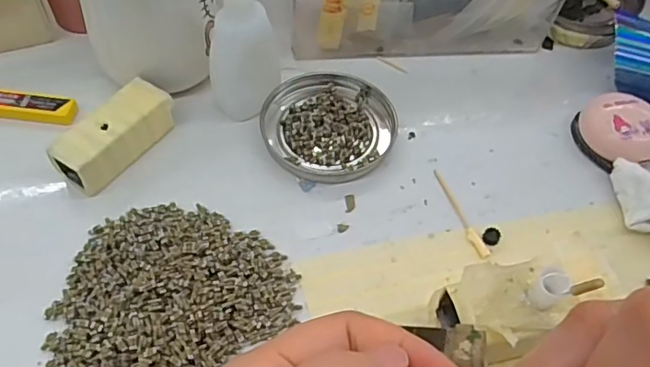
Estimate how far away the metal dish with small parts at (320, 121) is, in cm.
32.8
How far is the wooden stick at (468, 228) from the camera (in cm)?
30.1
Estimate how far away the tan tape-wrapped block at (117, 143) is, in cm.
30.1
